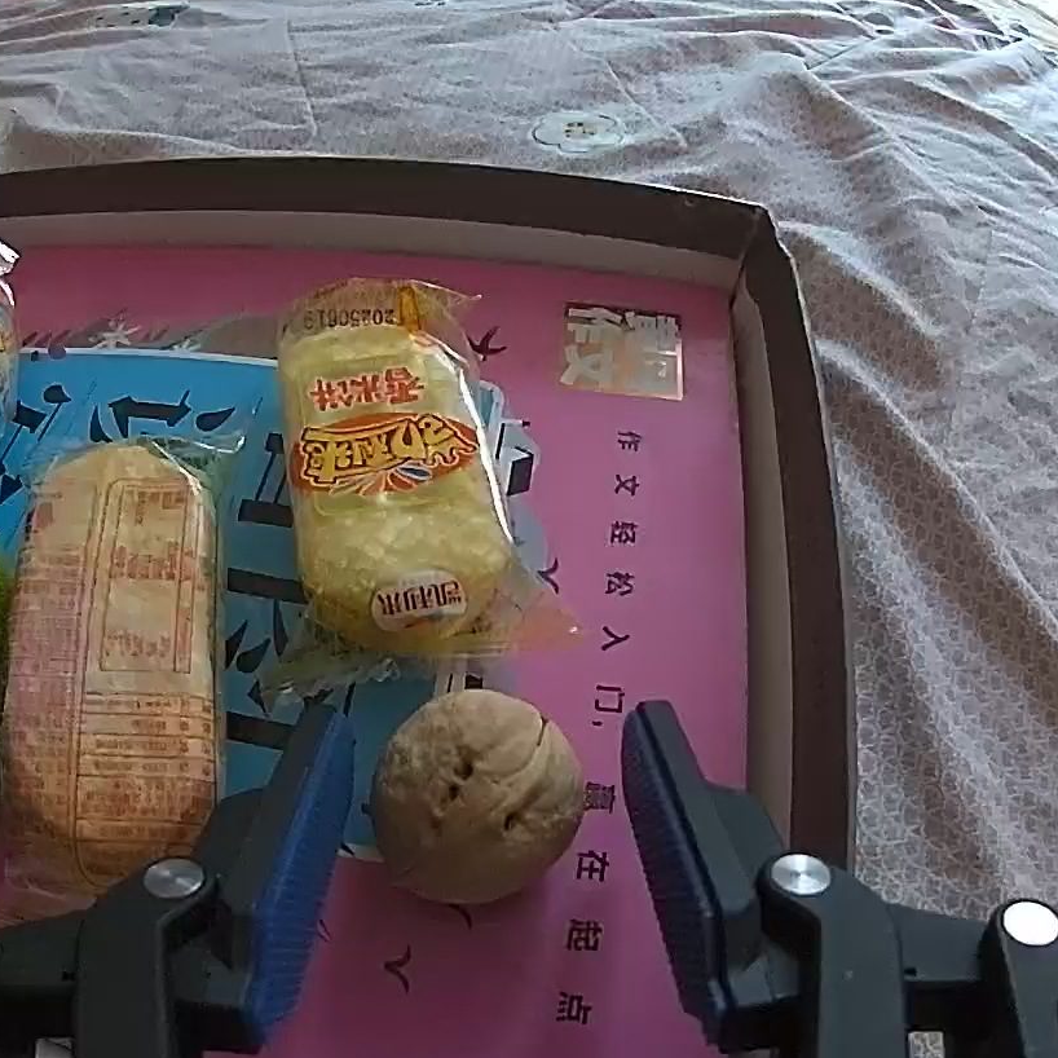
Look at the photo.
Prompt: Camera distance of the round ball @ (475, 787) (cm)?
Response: Somewhere near 10.5 centimetres.

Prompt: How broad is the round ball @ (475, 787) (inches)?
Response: Around 1.2 inches, I'd say.

